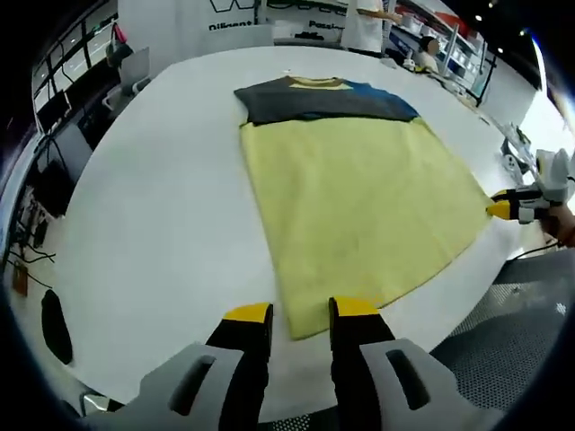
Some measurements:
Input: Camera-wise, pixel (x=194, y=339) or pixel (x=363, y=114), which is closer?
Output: pixel (x=194, y=339)
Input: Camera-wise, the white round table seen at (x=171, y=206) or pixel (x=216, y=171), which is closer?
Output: white round table seen at (x=171, y=206)
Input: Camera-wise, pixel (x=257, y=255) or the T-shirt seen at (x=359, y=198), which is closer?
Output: pixel (x=257, y=255)
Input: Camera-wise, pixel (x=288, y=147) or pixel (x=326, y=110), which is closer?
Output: pixel (x=288, y=147)
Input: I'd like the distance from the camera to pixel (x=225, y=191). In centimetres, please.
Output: 17.1
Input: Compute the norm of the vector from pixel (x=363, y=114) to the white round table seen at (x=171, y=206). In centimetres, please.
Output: 29.9
